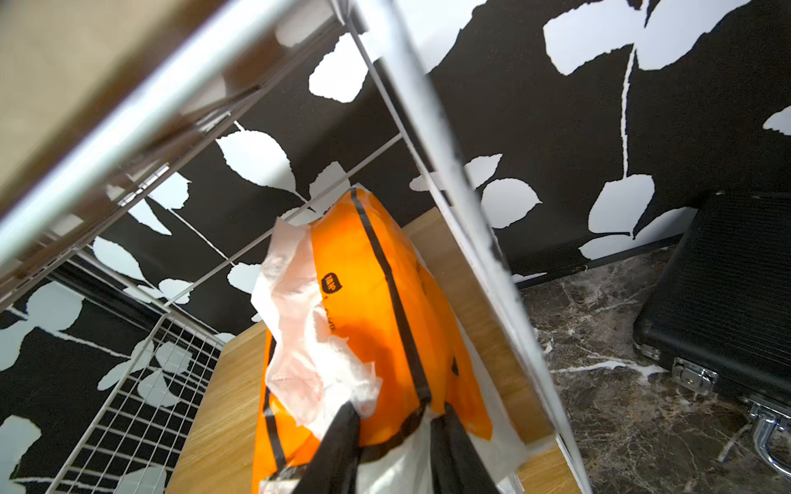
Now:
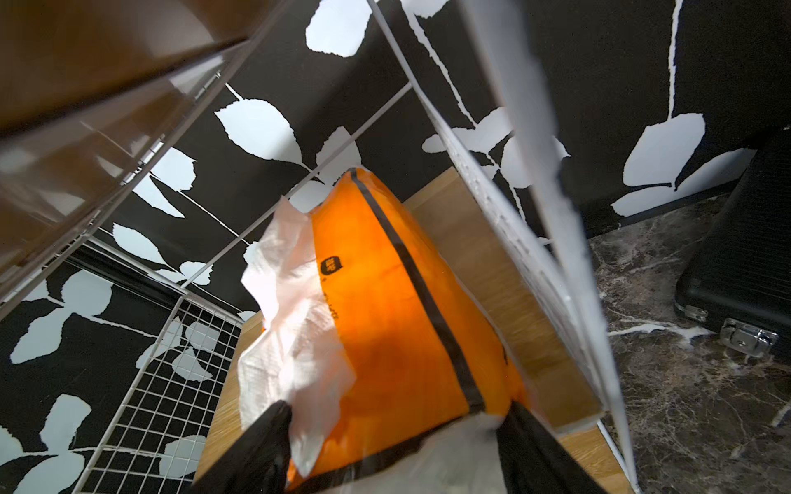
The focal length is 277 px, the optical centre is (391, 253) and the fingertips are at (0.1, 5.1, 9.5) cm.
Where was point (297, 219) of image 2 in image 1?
[294, 236]
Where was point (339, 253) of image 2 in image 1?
[336, 270]
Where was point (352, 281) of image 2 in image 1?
[348, 298]
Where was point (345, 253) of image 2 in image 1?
[341, 270]
